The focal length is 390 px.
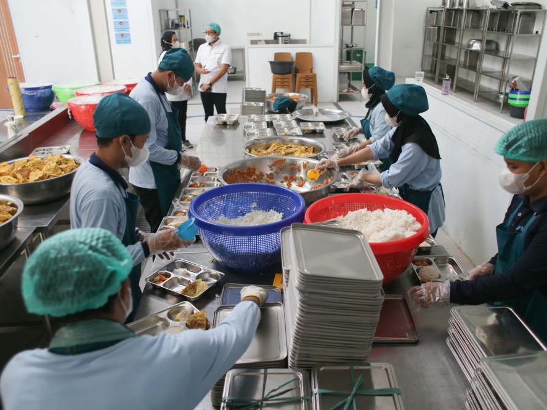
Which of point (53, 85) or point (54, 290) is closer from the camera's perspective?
point (54, 290)

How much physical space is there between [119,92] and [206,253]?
3.27ft

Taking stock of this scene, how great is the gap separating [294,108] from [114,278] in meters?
5.04

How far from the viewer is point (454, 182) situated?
15.1 feet

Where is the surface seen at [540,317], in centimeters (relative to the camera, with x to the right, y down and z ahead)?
(124, 52, 178)

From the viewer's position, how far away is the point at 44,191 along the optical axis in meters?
2.98

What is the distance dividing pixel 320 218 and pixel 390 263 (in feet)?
1.68

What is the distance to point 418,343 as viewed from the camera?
64.6 inches

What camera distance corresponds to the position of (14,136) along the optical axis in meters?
3.85

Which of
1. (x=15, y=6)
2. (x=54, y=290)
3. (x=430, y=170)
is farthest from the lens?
(x=15, y=6)

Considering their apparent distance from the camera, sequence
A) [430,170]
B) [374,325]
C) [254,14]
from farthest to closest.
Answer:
1. [254,14]
2. [430,170]
3. [374,325]

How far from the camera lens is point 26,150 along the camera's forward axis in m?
3.92

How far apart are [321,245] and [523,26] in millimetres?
5355

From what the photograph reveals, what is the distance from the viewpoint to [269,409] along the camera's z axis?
1.27m

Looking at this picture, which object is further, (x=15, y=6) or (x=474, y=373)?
(x=15, y=6)

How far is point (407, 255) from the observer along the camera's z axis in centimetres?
182

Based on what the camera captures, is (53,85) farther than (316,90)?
No

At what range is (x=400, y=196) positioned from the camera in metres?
3.12

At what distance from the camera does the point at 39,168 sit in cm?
315

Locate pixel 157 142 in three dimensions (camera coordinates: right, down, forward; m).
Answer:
(-0.97, -0.52, 3.28)

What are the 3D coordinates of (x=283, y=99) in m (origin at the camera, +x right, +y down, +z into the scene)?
(0.15, -1.50, 5.55)

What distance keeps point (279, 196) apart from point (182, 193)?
3.31 ft

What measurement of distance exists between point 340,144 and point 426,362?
2.97 meters
